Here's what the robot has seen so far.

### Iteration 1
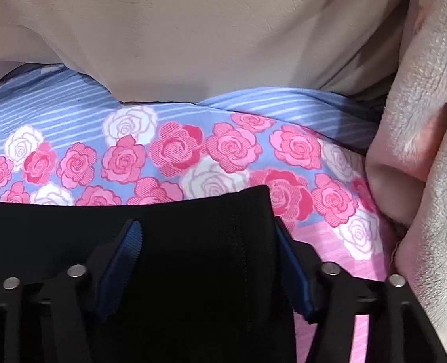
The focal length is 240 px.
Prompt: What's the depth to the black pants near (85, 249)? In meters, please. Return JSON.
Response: {"value_m": 0.091}

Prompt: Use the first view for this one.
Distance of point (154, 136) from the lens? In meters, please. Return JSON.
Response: {"value_m": 0.122}


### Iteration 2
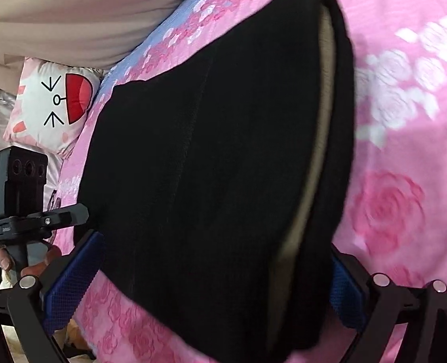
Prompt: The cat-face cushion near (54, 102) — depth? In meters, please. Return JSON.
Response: {"value_m": 0.691}

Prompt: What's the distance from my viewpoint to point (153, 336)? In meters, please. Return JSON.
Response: {"value_m": 0.178}

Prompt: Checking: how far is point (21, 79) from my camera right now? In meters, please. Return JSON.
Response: {"value_m": 0.635}

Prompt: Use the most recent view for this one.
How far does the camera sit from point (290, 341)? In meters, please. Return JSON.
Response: {"value_m": 0.103}

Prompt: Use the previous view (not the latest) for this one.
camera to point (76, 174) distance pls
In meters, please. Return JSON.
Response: {"value_m": 0.112}


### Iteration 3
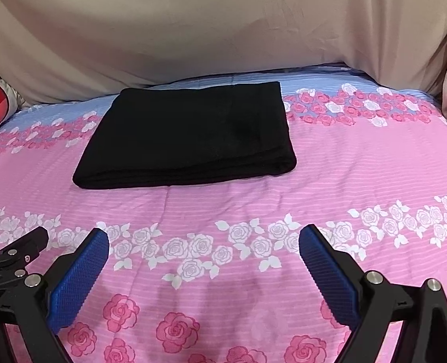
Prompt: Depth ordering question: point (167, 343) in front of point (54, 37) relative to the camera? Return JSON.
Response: {"value": true}

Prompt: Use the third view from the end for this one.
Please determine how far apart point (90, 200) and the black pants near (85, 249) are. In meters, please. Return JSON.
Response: {"value_m": 0.027}

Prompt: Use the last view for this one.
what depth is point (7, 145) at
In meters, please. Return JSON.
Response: {"value_m": 0.449}

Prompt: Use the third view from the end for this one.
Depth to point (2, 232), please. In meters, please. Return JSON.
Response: {"value_m": 0.088}

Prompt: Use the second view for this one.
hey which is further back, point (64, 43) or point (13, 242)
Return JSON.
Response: {"value": "point (64, 43)"}

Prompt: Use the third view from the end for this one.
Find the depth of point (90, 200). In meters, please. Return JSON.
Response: {"value_m": 0.107}

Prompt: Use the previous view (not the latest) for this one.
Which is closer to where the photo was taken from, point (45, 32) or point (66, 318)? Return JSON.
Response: {"value": "point (66, 318)"}

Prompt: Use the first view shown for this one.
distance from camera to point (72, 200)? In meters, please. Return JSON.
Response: {"value_m": 0.106}

